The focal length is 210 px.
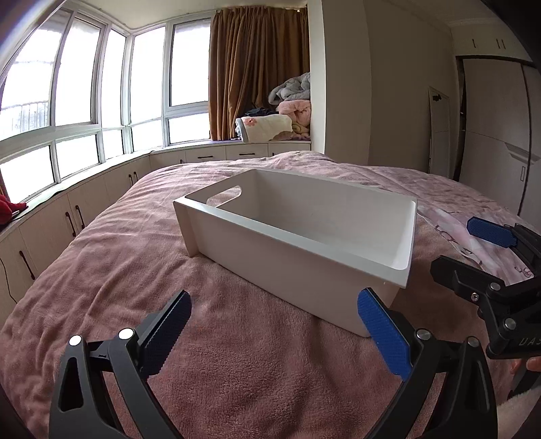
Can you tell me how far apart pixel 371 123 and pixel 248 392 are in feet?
5.947

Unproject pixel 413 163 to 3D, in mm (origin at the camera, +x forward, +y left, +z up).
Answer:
(1575, -1343, 666)

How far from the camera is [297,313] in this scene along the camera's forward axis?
21.6cm

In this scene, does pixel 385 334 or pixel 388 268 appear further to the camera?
pixel 388 268

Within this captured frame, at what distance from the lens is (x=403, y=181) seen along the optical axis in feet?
2.422

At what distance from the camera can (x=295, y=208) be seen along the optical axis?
35.9 cm

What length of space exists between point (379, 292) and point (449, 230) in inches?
13.77

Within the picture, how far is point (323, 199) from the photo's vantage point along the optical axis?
0.319 metres

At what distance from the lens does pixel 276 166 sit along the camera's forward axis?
696 mm

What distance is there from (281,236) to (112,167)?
1.398 metres

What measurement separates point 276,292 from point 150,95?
104.89 inches

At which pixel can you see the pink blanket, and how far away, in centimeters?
(111, 256), 28.2 centimeters

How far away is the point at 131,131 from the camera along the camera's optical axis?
1873 millimetres

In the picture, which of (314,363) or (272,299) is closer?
(314,363)

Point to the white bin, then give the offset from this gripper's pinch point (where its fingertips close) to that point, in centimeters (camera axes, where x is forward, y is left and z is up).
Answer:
(305, 266), offset (4.8, -2.9, 0.6)

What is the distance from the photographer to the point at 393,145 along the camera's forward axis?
1482 millimetres

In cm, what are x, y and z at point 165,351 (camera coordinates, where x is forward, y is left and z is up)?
(7.2, 4.7, -5.2)

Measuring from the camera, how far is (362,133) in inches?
52.59

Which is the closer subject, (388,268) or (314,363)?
(388,268)
